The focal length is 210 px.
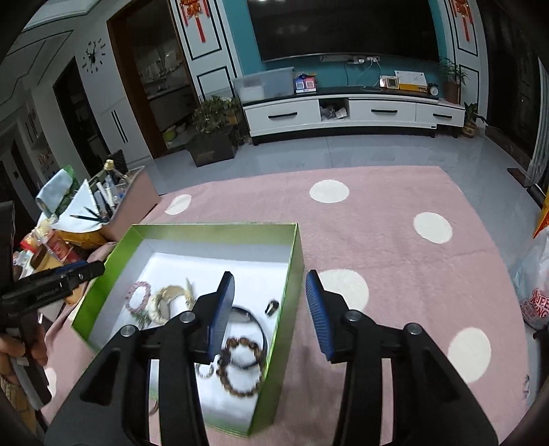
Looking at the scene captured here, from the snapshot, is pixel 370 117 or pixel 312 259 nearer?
pixel 312 259

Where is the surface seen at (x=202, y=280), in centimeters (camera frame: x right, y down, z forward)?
(-9.7, 8.1, 27.9)

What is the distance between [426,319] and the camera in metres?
0.170

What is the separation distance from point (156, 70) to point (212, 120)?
9.150 ft

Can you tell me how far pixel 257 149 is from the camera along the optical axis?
1.715 meters

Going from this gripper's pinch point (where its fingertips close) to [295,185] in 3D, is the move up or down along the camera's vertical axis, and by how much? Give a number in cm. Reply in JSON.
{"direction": "up", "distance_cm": 11.0}

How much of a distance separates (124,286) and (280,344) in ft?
0.901

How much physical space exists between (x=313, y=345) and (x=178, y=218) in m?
0.352

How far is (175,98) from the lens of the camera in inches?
109.26

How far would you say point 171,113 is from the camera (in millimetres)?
2724

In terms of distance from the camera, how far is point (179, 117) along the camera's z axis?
9.706ft

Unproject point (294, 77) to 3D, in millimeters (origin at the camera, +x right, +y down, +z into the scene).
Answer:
(174, -1127, 1350)

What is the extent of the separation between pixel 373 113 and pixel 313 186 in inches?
57.67

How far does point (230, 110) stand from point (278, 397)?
194.5cm

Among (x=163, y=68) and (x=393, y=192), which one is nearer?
(x=393, y=192)

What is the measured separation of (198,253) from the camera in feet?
0.992

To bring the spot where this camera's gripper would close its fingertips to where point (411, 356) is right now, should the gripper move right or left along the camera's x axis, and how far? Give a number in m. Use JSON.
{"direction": "right", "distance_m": 0.047}

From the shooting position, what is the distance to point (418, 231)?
258 mm

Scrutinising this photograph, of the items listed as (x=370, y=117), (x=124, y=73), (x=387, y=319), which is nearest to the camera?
(x=387, y=319)

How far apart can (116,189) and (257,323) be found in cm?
47.4

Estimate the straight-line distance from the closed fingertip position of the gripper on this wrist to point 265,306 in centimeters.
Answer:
12.2

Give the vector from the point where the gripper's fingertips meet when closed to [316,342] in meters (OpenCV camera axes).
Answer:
(0.046, 0.088, 0.062)

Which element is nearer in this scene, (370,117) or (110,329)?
(110,329)

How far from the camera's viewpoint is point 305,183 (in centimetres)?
40.1

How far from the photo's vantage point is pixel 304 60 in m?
1.413

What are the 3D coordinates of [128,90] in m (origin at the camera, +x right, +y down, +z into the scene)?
(-1.690, -1.554, 1.682)

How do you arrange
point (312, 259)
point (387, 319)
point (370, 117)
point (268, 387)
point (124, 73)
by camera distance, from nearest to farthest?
point (268, 387) → point (387, 319) → point (312, 259) → point (370, 117) → point (124, 73)
